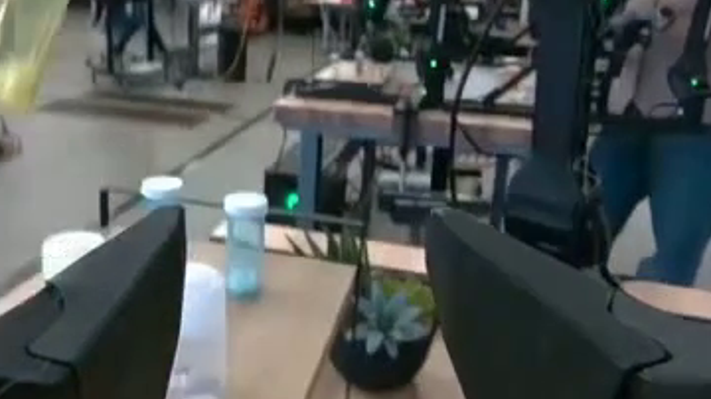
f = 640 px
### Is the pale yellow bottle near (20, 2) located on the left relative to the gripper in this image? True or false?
true

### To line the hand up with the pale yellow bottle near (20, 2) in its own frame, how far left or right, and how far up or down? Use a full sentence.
In the tool frame, pointing the fingers straight at the pale yellow bottle near (20, 2) calls for a shift of 8.2 centimetres to the left and 2.6 centimetres up.

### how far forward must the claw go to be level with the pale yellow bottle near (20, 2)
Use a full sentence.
Ignoring sideways offset, the pale yellow bottle near (20, 2) is ahead of the fingertips along the approach axis by 9.4 centimetres.

